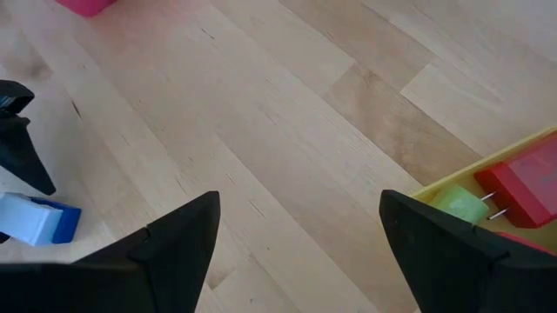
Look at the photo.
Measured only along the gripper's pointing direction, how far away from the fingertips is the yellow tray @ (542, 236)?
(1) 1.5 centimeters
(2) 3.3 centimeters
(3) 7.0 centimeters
3

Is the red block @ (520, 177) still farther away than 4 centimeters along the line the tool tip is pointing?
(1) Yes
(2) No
1

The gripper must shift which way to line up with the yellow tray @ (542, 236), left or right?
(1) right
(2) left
1

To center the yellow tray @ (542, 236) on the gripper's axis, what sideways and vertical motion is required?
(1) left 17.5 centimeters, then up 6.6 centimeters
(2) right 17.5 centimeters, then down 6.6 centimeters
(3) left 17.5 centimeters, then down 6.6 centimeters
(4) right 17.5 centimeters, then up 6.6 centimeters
2

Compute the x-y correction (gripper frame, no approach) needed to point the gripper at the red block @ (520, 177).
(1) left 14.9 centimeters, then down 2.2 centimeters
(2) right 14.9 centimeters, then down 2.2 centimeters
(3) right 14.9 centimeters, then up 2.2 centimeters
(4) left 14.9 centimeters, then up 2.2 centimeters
2

